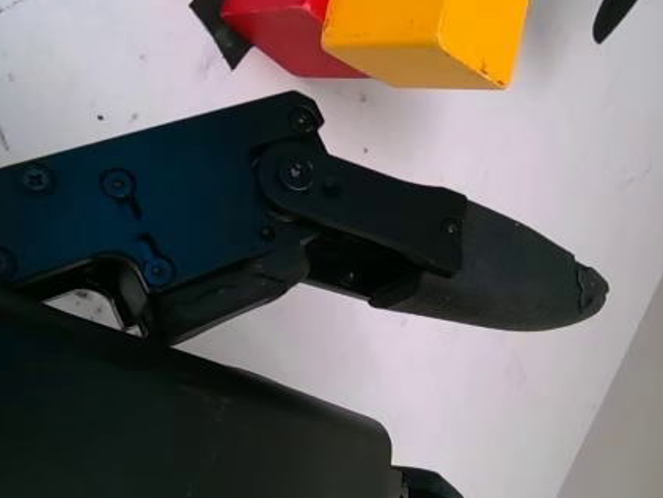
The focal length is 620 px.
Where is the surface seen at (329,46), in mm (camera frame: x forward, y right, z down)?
(209, -1, -68)

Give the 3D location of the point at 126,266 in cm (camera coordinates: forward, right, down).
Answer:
(8.0, -2.7, 0.2)

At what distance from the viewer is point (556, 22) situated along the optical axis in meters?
0.43

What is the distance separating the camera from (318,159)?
93 mm

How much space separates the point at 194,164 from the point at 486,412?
0.43 m

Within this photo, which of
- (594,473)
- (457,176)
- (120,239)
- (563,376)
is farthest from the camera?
(594,473)

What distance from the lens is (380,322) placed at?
350 millimetres

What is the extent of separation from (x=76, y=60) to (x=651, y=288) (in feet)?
2.33

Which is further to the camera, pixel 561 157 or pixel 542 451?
pixel 542 451

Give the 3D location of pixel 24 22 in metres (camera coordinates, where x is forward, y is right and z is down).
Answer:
(0.188, -0.092, -0.068)

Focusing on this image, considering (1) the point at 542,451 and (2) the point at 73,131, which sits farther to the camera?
(1) the point at 542,451

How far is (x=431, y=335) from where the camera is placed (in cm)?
39.2

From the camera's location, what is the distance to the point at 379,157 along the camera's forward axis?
1.047 feet

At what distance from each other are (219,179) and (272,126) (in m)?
0.01

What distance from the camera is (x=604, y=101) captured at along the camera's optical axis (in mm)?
516

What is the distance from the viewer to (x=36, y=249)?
0.07 m

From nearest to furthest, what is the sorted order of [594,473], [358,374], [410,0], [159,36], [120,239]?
[120,239], [410,0], [159,36], [358,374], [594,473]

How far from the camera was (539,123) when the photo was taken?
44.1cm

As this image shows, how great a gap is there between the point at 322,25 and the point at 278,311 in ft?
0.44

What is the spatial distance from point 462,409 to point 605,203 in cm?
25.6

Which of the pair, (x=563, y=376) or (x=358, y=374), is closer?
(x=358, y=374)

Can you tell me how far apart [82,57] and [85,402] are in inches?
6.67

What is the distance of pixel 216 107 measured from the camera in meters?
0.24
